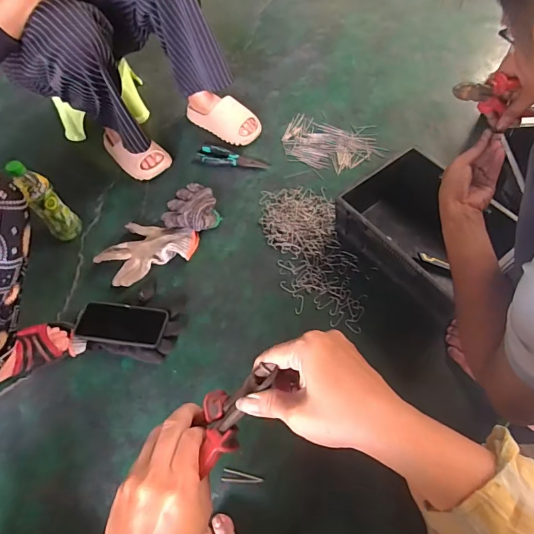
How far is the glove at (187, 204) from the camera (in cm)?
96.4
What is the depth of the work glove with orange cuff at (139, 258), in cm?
90.5
